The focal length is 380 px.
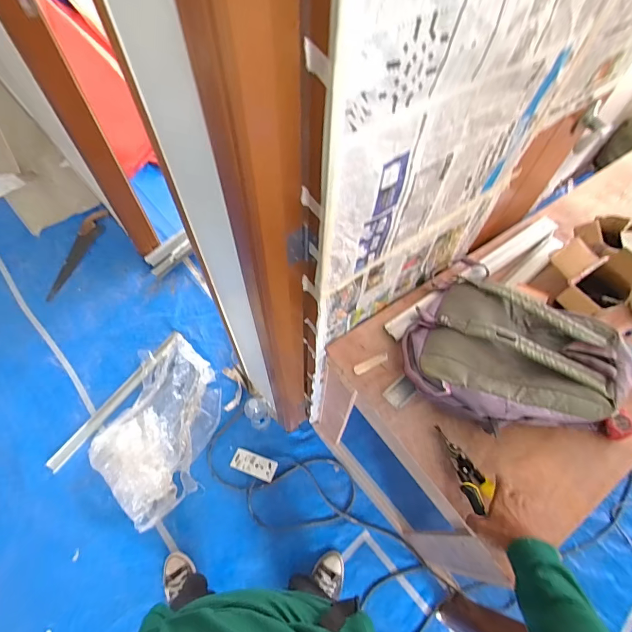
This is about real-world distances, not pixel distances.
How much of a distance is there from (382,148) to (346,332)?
484 mm

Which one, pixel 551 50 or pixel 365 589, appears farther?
pixel 365 589

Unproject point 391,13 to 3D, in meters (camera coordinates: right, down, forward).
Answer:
(0.066, -0.263, 0.359)

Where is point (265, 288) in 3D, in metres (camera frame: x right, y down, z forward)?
(-0.083, -0.041, 0.628)

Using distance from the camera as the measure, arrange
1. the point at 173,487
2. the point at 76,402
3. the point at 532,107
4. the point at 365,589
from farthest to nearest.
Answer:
1. the point at 76,402
2. the point at 173,487
3. the point at 365,589
4. the point at 532,107

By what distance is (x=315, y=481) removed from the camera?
1.345 m

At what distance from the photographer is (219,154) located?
1.430 feet

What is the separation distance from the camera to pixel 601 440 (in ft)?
2.425

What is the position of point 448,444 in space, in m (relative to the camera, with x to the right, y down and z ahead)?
(0.273, 0.268, 0.746)

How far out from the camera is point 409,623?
43.97 inches

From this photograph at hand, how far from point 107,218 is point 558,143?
1.873 meters

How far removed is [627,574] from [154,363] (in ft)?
6.035

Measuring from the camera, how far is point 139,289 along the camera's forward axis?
5.689 feet

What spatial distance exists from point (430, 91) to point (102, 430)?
1.510 m

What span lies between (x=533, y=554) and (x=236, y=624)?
0.425 metres

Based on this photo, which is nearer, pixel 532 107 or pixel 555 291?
pixel 532 107

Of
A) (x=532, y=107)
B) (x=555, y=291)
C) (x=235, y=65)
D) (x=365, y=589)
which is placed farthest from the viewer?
(x=365, y=589)

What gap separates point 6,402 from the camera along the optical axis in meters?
1.487

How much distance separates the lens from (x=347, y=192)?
0.516 meters

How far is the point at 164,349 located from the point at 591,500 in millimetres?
1491

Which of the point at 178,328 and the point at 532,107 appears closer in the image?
the point at 532,107

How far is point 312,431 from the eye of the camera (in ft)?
4.688

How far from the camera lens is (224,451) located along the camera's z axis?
1.402m
